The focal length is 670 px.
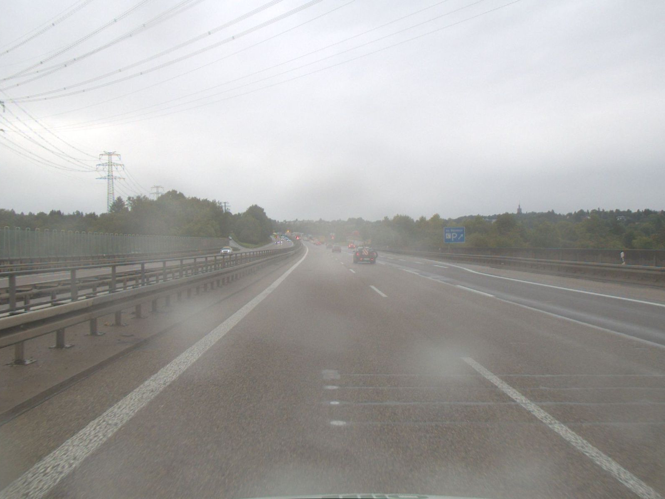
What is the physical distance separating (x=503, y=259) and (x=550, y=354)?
1726 inches

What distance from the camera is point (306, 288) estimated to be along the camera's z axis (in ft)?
82.2

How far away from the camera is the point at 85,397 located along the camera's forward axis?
6.93m

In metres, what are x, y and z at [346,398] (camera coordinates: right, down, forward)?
(0.15, 1.48, 7.01)

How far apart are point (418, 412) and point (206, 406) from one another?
203 cm

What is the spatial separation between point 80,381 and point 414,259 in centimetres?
7222

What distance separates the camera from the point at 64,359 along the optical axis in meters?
8.70

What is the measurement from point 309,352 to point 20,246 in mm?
53609

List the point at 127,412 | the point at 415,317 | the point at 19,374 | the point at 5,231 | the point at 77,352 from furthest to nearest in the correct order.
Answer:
the point at 5,231, the point at 415,317, the point at 77,352, the point at 19,374, the point at 127,412

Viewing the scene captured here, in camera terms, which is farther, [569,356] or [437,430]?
[569,356]

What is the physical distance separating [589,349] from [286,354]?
4674 millimetres

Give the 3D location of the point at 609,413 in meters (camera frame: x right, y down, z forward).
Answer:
(2.66, 1.50, 6.42)

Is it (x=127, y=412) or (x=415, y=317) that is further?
(x=415, y=317)

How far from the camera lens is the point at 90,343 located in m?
10.1

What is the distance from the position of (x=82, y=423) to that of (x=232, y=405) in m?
1.38

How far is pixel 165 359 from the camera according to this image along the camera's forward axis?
932cm

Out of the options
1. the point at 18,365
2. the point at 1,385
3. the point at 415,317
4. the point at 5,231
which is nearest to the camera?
the point at 1,385

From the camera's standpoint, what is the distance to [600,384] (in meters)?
7.66

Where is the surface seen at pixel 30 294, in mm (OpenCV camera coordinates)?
(-5929, 841, 13255)

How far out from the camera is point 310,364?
8873 mm

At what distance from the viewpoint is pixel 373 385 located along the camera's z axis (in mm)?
7596

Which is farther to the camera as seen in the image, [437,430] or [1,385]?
[1,385]

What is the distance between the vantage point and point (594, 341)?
11.2m
